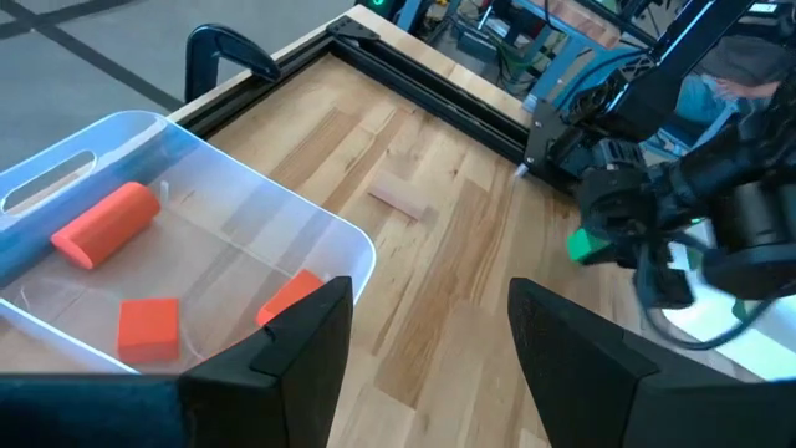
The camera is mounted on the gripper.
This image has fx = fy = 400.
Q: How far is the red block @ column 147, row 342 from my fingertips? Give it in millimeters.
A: That's about 205 mm.
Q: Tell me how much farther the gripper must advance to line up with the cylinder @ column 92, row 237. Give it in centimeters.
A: Roughly 14.3 cm ahead of the tips.
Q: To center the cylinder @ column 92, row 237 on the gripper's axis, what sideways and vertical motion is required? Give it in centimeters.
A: It's 21.0 cm to the left and 3.8 cm down.
